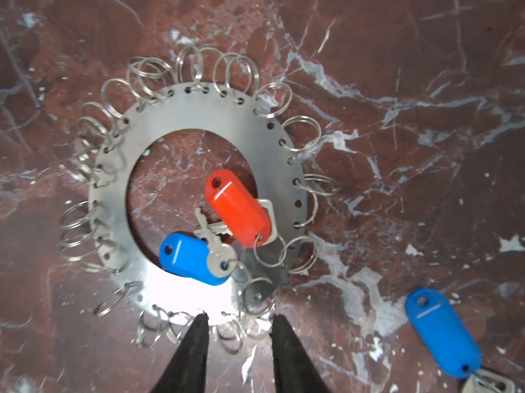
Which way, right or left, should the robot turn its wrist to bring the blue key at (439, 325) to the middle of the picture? right
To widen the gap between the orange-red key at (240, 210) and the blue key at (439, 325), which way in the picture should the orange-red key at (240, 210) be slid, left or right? left
